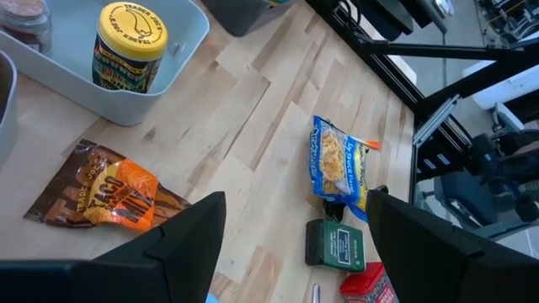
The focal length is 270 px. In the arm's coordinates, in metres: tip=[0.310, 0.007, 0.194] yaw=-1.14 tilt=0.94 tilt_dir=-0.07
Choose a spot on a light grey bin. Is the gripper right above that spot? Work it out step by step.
Light grey bin: at (62, 71)
Where the gripper would land: (165, 248)
Error right in the image ≈ -0.117 m
Error up in the image ≈ 0.129 m
Image right, in the arm's axes = (cos(yaw), sin(yaw)) = (cos(-1.14), sin(-1.14)) = (0.418, -0.909)
Image up, in the arm's axes = (-sin(yaw), cos(yaw)) = (0.909, 0.418)
Move = error right * image right + error up * image up = -0.117 * (0.418, -0.909) + 0.129 * (0.909, 0.418) = (0.068, 0.160) m
Goal = tip + move = (0.310, 0.007) + (0.068, 0.160) = (0.378, 0.167) m
Distance to move = sqrt(0.068^2 + 0.160^2) = 0.174 m
Lined up (within 0.02 m)? 0.174 >= 0.02, so no
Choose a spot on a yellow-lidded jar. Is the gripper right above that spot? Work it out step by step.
Yellow-lidded jar: at (131, 39)
Where the gripper would land: (165, 248)
Error right in the image ≈ -0.074 m
Error up in the image ≈ 0.135 m
Image right, in the arm's axes = (cos(yaw), sin(yaw)) = (cos(-1.14), sin(-1.14)) = (0.418, -0.909)
Image up, in the arm's axes = (-sin(yaw), cos(yaw)) = (0.909, 0.418)
Move = error right * image right + error up * image up = -0.074 * (0.418, -0.909) + 0.135 * (0.909, 0.418) = (0.092, 0.124) m
Goal = tip + move = (0.310, 0.007) + (0.092, 0.124) = (0.402, 0.131) m
Distance to move = sqrt(0.092^2 + 0.124^2) = 0.154 m
Lined up (within 0.02 m)? 0.154 >= 0.02, so no
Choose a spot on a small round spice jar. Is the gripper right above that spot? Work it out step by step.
Small round spice jar: at (25, 13)
Where the gripper would land: (165, 248)
Error right in the image ≈ -0.150 m
Error up in the image ≈ 0.164 m
Image right, in the arm's axes = (cos(yaw), sin(yaw)) = (cos(-1.14), sin(-1.14)) = (0.418, -0.909)
Image up, in the arm's axes = (-sin(yaw), cos(yaw)) = (0.909, 0.418)
Move = error right * image right + error up * image up = -0.150 * (0.418, -0.909) + 0.164 * (0.909, 0.418) = (0.086, 0.205) m
Goal = tip + move = (0.310, 0.007) + (0.086, 0.205) = (0.396, 0.212) m
Distance to move = sqrt(0.086^2 + 0.205^2) = 0.222 m
Lined up (within 0.02 m)? 0.222 >= 0.02, so no
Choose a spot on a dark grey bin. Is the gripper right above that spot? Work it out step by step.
Dark grey bin: at (242, 15)
Where the gripper would land: (165, 248)
Error right in the image ≈ 0.046 m
Error up in the image ≈ 0.321 m
Image right, in the arm's axes = (cos(yaw), sin(yaw)) = (cos(-1.14), sin(-1.14)) = (0.418, -0.909)
Image up, in the arm's axes = (-sin(yaw), cos(yaw)) = (0.909, 0.418)
Move = error right * image right + error up * image up = 0.046 * (0.418, -0.909) + 0.321 * (0.909, 0.418) = (0.311, 0.092) m
Goal = tip + move = (0.310, 0.007) + (0.311, 0.092) = (0.621, 0.099) m
Distance to move = sqrt(0.311^2 + 0.092^2) = 0.324 m
Lined up (within 0.02 m)? 0.324 >= 0.02, so no
